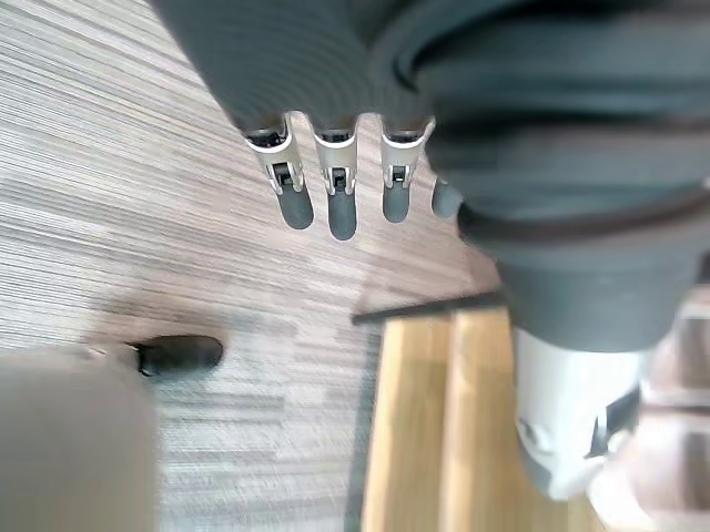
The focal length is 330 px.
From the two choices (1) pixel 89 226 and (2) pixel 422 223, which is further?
(2) pixel 422 223

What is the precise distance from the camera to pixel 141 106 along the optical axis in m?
0.53

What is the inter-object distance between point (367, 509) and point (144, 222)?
0.56m

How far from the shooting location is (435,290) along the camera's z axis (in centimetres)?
75.2

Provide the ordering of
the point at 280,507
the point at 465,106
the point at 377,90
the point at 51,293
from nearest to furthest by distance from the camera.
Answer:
the point at 465,106
the point at 377,90
the point at 51,293
the point at 280,507

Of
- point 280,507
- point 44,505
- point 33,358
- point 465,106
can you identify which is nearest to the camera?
point 465,106

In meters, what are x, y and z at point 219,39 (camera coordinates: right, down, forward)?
(-0.025, -0.041, 0.058)

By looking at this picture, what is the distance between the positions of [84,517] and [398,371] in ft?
1.48

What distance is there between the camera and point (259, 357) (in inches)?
21.94

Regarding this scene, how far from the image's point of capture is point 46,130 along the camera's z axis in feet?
1.54

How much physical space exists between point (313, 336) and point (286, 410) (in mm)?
131

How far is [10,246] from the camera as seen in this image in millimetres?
432

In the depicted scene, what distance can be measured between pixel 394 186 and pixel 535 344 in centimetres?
10.5

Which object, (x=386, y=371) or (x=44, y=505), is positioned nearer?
(x=44, y=505)

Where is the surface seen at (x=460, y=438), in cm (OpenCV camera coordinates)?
(11.2, 18.9, 38.6)

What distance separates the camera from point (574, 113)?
41 millimetres

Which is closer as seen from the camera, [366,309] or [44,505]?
[44,505]

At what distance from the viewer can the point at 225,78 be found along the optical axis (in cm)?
6.8

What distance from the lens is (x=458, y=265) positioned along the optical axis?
2.620 ft

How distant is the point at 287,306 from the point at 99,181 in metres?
0.33

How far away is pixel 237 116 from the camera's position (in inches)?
3.30

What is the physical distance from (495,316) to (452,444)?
159mm

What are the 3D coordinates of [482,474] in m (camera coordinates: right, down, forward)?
(0.130, 0.222, 0.370)
